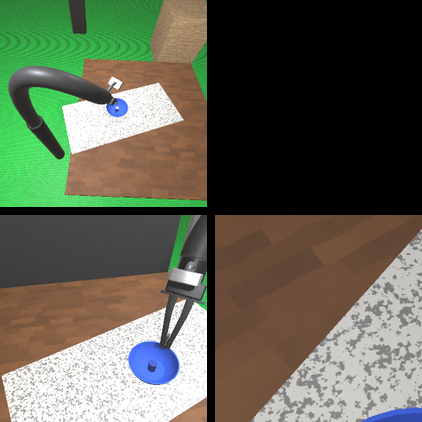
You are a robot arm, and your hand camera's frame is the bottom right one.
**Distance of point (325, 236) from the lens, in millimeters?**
It's roughly 371 mm from the lens.

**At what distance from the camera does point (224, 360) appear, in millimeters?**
The depth is 318 mm.

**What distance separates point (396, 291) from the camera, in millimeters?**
Roughly 329 mm.

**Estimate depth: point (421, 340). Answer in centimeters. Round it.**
That's 30 cm.

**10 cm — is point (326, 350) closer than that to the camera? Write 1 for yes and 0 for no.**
0

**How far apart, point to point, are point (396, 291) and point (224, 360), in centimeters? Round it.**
They're about 13 cm apart.

